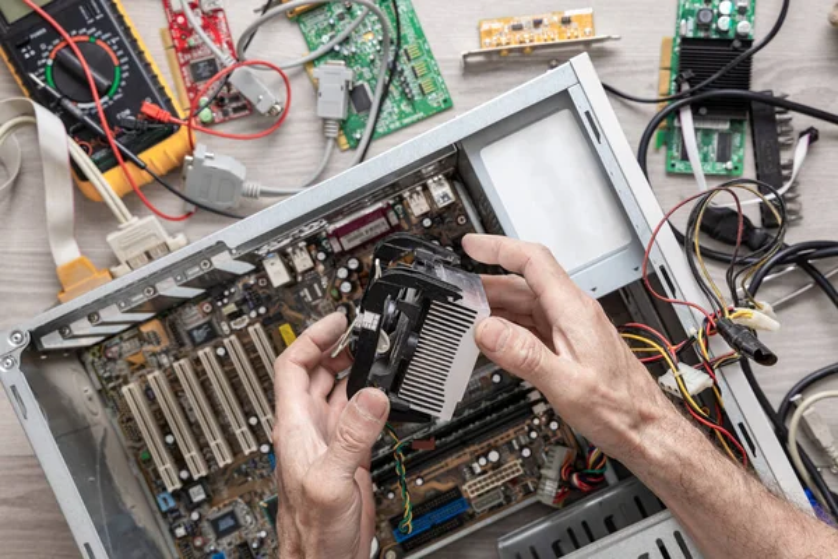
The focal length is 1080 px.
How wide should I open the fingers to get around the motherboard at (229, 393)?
approx. 24 centimeters
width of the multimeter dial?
approx. 5 centimeters
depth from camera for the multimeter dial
approx. 83 centimeters
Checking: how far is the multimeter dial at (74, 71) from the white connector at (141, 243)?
approx. 14 centimeters
